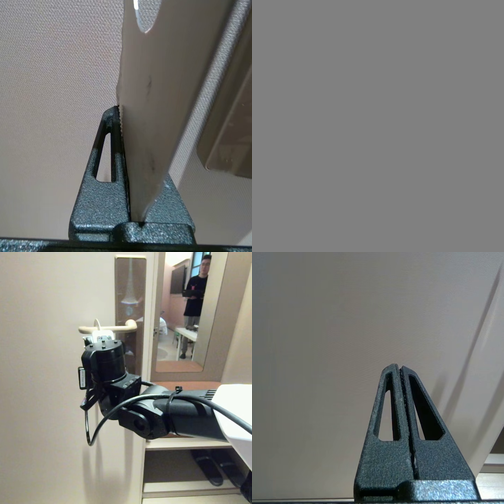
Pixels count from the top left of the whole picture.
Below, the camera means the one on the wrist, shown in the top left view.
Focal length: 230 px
Judging by eye, the point at <66, 98> is sixteen centimetres from the camera.
Seen from the camera, the point at <64, 185> lies at a depth of twenty-three centimetres.
The point at <19, 152> appears at a camera distance of twenty-one centimetres.
